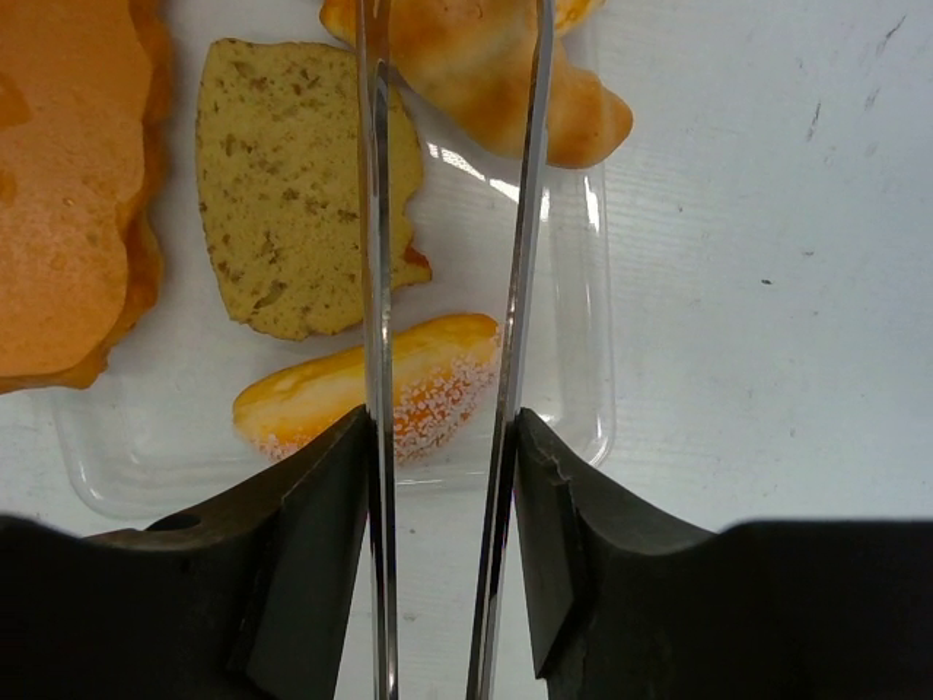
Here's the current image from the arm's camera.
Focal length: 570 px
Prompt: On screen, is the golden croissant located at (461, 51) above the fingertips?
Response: yes

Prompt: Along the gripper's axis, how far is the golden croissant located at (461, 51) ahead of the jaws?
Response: ~9cm

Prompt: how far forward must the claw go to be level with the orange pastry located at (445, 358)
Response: ~5cm

